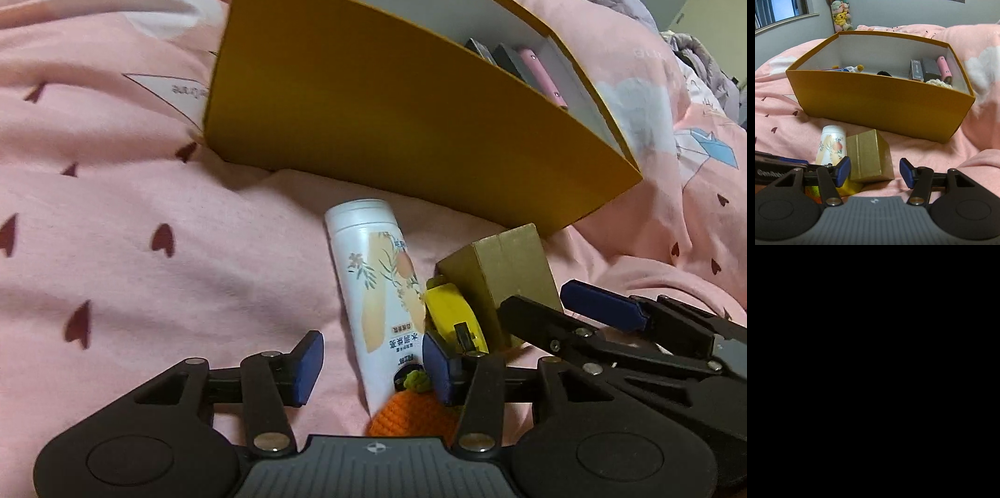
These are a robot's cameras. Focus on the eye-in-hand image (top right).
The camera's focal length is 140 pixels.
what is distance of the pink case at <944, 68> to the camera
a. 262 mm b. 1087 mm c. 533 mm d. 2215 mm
a
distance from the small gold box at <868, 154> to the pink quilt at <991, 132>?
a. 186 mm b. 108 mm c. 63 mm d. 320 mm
a
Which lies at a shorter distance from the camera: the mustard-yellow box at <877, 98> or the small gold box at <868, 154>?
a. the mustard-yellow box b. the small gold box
b
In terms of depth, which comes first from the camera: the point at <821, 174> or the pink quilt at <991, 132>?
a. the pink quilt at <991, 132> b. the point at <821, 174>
b
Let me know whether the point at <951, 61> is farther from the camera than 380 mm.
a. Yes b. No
b
